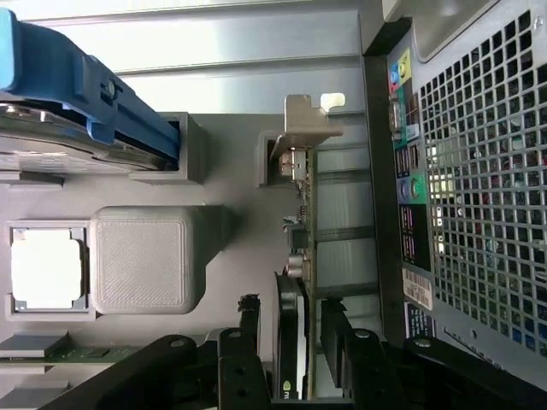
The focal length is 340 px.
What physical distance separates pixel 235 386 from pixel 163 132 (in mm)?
122

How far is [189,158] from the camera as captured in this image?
7.49 inches

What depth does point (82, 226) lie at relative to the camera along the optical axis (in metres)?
0.213

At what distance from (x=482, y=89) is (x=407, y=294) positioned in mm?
133

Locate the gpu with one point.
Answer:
(305, 256)

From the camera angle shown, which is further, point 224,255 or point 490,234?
point 224,255

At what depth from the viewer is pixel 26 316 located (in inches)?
8.35

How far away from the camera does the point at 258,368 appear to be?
0.275 feet

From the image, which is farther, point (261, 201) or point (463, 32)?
point (261, 201)

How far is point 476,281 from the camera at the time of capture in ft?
0.461

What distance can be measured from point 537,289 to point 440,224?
0.063m

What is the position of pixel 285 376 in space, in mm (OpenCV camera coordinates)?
(6, 77, 154)

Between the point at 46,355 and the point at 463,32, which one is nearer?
the point at 463,32

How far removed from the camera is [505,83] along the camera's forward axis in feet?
0.376

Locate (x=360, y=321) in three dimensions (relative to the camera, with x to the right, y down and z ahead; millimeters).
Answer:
(62, 79, 236)

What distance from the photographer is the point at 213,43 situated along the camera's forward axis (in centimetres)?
23.0

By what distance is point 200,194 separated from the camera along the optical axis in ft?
0.744

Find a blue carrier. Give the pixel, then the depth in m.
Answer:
(85, 94), 0.083 m

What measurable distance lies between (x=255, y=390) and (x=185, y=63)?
217 mm
